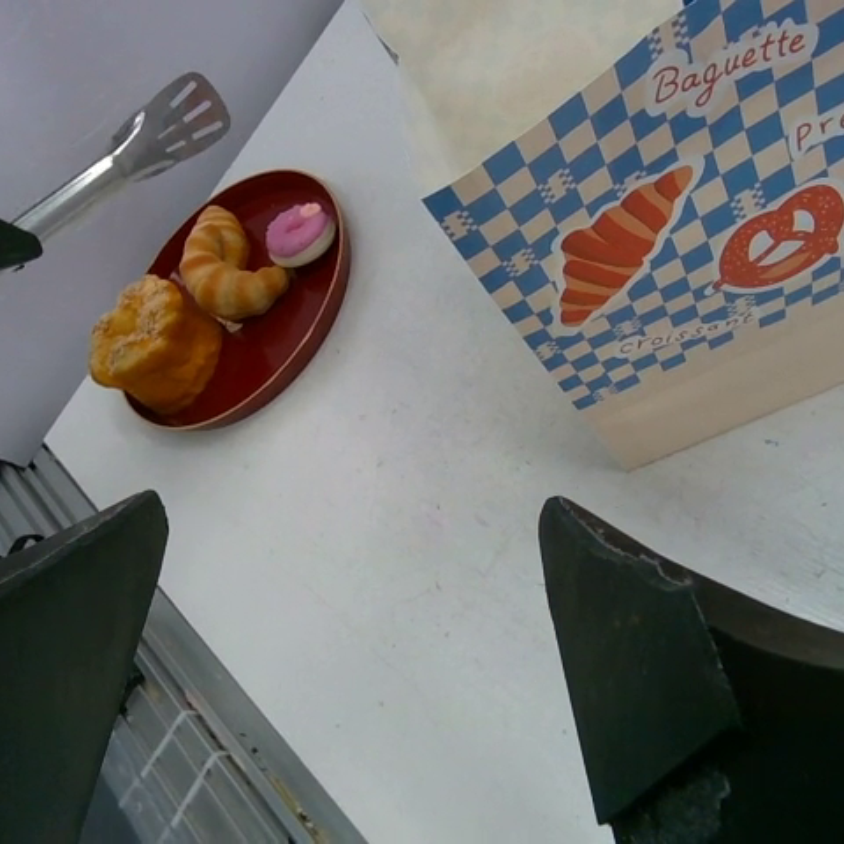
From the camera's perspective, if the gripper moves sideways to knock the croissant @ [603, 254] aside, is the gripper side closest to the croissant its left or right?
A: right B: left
A: right
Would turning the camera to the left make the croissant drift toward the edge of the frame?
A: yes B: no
A: yes
